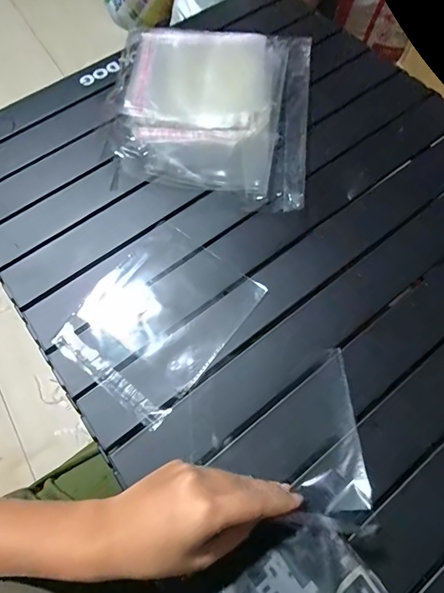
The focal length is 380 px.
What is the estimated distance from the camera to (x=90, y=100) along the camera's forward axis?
524 millimetres

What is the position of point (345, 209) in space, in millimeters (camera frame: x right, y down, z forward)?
(145, -102, 443)

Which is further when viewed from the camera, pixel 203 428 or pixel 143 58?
pixel 143 58

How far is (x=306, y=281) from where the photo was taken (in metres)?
0.402

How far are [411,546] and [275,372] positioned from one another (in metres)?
0.174

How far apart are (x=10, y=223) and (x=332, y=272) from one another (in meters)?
0.377

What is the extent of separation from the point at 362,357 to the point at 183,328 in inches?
7.06

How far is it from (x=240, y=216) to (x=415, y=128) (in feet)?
0.881

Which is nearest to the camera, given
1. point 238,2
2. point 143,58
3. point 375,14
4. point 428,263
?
point 428,263

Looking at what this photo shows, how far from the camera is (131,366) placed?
37.5 centimetres

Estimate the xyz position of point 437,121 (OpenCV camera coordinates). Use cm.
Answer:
(28.4, -23.0, 49.3)

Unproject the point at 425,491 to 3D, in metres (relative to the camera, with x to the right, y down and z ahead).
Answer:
(0.174, 0.166, 0.324)

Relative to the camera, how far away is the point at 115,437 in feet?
1.136

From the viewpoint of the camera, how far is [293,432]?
13.58 inches

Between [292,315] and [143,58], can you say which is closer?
[292,315]

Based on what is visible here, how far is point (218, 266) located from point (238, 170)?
5.01 inches

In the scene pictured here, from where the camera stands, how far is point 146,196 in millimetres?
455

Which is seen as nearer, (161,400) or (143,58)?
(161,400)

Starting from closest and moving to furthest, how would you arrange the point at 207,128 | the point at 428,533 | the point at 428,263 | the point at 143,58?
the point at 428,533 → the point at 428,263 → the point at 207,128 → the point at 143,58

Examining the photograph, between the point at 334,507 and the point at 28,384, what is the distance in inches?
28.60

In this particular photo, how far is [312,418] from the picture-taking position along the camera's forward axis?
0.349 m

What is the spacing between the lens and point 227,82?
0.503m

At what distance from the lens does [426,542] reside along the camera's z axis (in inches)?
12.18
